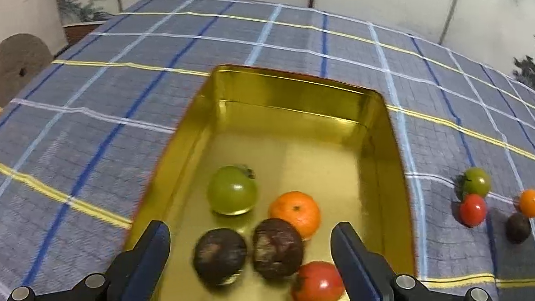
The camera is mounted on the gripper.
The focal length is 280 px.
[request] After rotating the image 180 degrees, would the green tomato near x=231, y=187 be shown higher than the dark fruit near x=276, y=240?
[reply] no
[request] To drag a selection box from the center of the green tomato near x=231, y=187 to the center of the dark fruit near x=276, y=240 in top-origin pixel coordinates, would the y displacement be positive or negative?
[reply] positive
